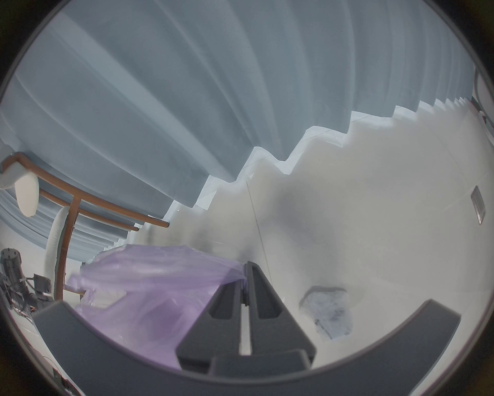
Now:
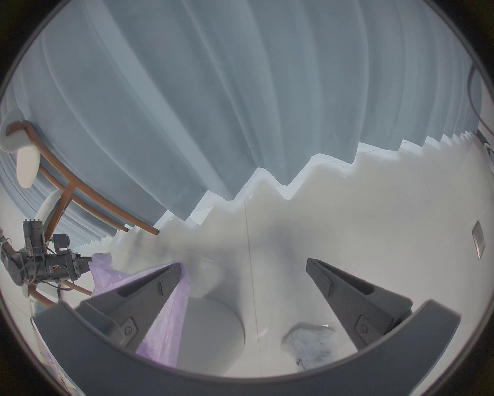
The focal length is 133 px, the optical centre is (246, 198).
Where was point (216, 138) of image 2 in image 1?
[210, 124]
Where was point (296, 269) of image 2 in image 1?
[304, 237]
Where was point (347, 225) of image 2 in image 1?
[347, 192]
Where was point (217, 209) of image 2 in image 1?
[221, 192]
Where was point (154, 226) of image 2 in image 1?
[163, 219]
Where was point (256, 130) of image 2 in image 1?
[248, 111]
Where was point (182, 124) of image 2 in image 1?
[176, 116]
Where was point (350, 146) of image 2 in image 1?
[343, 116]
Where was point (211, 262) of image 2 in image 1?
[223, 243]
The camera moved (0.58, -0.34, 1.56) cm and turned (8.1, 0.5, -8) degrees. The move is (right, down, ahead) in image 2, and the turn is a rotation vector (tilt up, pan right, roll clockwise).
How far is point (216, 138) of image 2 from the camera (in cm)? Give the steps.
In image 1: (210, 124)
Lens distortion: too large to triangulate
Estimated depth ≈ 28.5 cm
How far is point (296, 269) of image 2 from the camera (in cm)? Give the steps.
In image 1: (304, 237)
Lens distortion: too large to triangulate
Estimated depth ≈ 26.0 cm
